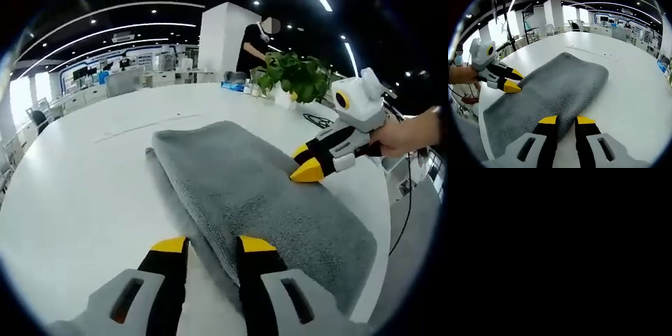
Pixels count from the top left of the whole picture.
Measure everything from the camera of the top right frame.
From the spot at [542, 32], how far is the towel @ [553, 84] (inches)? Roughly is fine. About 196 in.
Compare the spot at [571, 100] with the spot at [542, 86]: which one is closer to the camera? The spot at [571, 100].
Going by depth from the camera, is the towel @ [553, 84] the nearer one relative to the spot at [601, 48]? True or false? True.
Give the 3D distance separating the spot at [601, 48] and the spot at [622, 119]. (Unit: inches) Roughly is fine. About 15 in.
